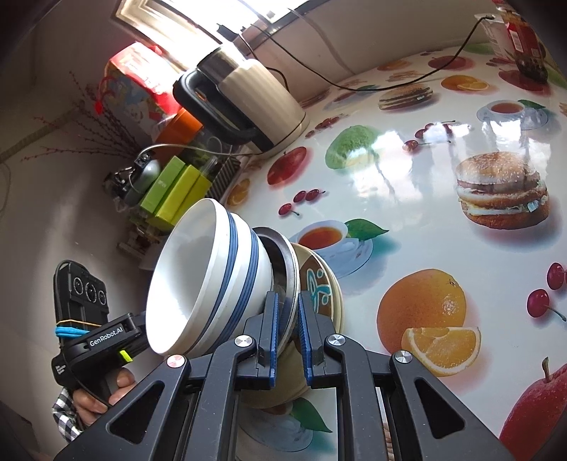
Q: Please give distance of the spot at pixel (x=246, y=65) from the spot at pixel (x=271, y=329).
a: 20.5 cm
b: 40.6 cm
A: b
Q: Please give distance of the spot at pixel (x=249, y=356) from the spot at pixel (x=377, y=179).
a: 30.5 cm
b: 19.9 cm
A: b
Q: Please give distance of the spot at pixel (x=350, y=158) from the spot at pixel (x=293, y=168).
a: 3.5 cm
b: 10.2 cm
c: 6.0 cm
d: 2.1 cm
A: b
